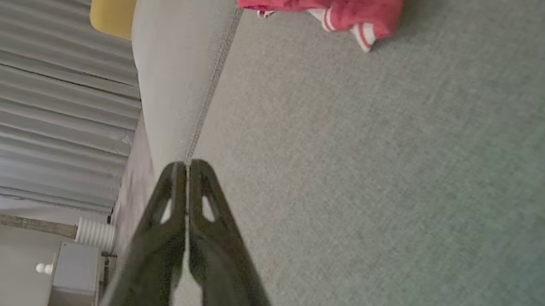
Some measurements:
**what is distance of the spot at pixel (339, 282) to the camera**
Approx. 0.185 m

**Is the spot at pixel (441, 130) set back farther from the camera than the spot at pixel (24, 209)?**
No

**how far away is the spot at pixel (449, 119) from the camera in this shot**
Approx. 0.158 m

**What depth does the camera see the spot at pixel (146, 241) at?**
Approx. 0.073 m

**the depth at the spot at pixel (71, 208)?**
Approx. 3.925 m

